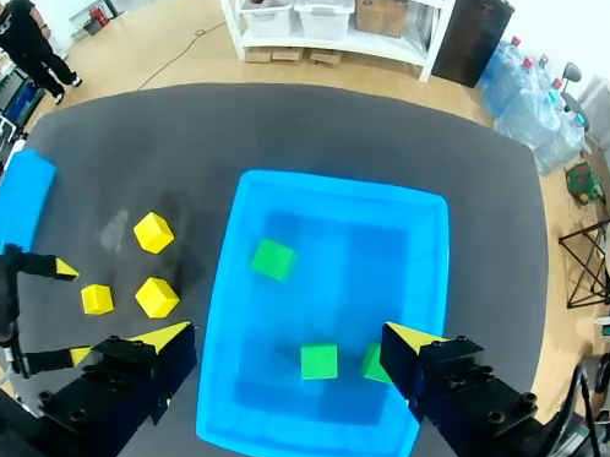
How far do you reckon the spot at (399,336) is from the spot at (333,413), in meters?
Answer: 0.179 meters
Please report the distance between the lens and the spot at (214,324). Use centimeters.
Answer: 17.2 centimeters
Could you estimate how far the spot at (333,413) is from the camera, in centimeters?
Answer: 20.3 centimeters
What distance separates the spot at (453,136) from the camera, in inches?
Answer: 11.2 inches
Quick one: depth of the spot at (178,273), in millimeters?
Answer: 255 millimeters
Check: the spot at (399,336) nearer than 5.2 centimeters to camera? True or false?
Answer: false
